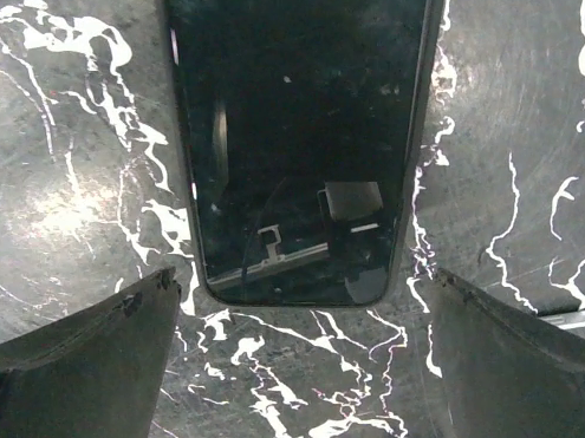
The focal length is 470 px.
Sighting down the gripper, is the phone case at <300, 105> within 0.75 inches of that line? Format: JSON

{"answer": false}

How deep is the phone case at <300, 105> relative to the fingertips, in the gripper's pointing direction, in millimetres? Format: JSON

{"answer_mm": 35}

